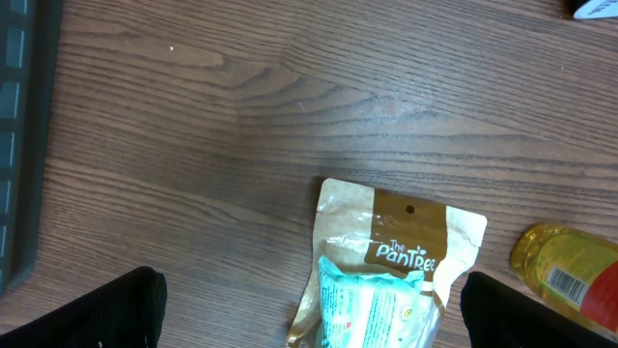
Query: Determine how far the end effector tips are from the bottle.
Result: 23.6 centimeters.
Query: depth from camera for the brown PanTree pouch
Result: 24.4 centimeters.
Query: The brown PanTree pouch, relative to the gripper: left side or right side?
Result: Right.
